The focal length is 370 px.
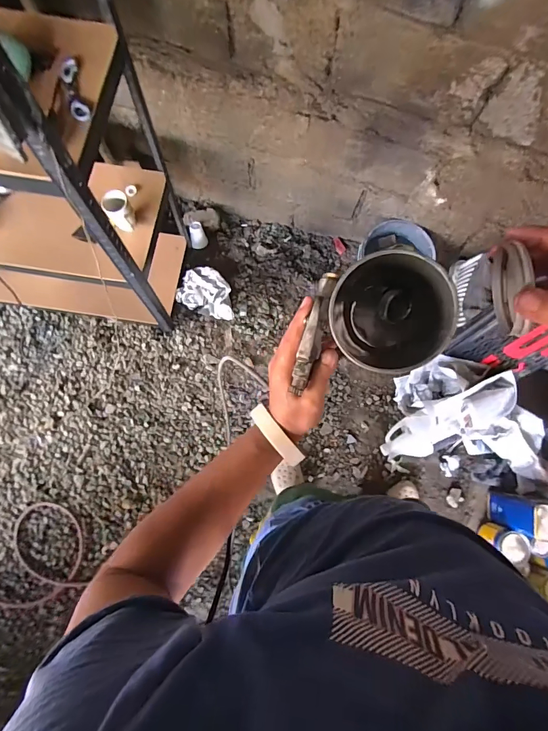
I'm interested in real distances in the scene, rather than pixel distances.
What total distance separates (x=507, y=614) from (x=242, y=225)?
1.666 meters

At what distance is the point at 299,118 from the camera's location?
1.100m

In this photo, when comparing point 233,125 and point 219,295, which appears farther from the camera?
point 219,295

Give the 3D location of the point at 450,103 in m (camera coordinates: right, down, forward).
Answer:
(0.452, -0.671, 0.939)

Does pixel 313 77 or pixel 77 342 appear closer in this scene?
pixel 313 77

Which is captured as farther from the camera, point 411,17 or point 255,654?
point 411,17

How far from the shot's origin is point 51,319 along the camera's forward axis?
1519 mm

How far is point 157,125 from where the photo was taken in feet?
4.228

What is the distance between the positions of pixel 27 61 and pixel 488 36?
3.094 feet

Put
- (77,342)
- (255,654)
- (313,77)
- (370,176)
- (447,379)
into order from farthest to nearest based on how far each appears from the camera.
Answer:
(77,342), (447,379), (370,176), (313,77), (255,654)

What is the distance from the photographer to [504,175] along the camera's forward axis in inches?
41.66

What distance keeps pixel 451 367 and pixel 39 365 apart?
1.598 m

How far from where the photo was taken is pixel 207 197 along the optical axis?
164.9 cm

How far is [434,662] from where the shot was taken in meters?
0.222

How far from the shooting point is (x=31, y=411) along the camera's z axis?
1479 millimetres

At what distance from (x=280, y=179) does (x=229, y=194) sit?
12.26 inches

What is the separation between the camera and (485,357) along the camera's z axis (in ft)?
4.088

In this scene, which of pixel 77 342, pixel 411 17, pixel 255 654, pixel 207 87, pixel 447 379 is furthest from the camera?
pixel 77 342

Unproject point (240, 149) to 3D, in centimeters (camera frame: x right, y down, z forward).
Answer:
(-11.6, -75.2, 127.6)

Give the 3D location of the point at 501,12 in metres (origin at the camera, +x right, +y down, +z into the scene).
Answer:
(0.451, -0.701, 0.727)

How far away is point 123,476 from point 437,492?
1221 millimetres

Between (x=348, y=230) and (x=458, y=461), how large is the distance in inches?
40.56

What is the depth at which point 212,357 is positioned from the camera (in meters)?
1.521
